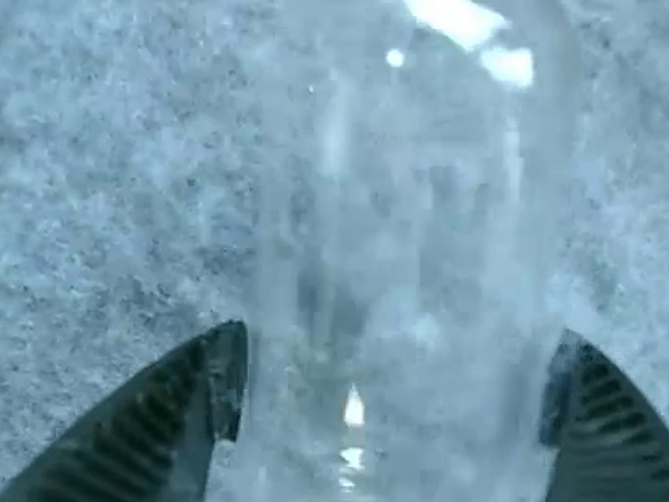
The point at (84, 309) and the point at (468, 92): which one is nearer to the camera?
The closer one is the point at (468, 92).
Camera-to-point at (348, 31) range (millimeters)?
It's 165 millimeters away.
How far away does the point at (664, 282) sit from the point where this was shot (millimeters)?
Approximately 198 millimeters.
Say which is nearer to the lens: the point at (402, 182) or the point at (81, 97).
The point at (402, 182) is closer to the camera.
At what distance from the camera does the point at (68, 16) appear (millimeters)?
I'd say 187 millimeters.
